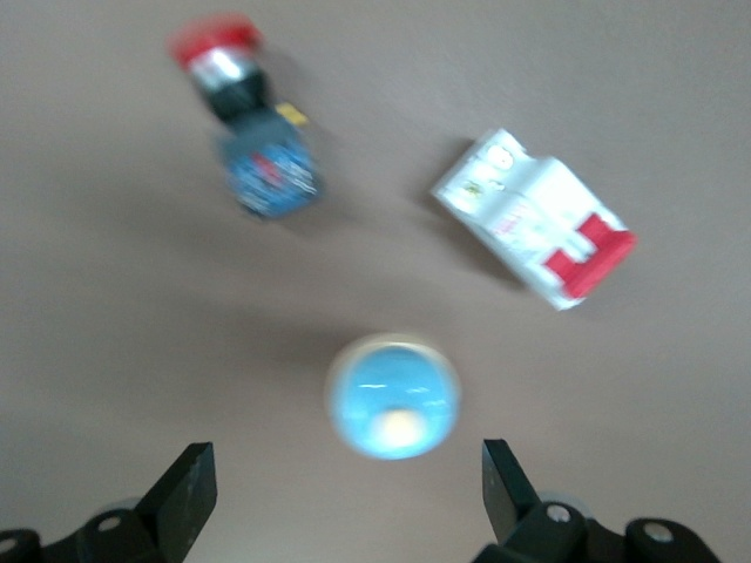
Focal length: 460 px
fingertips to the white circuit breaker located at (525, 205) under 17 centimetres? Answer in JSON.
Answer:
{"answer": true}
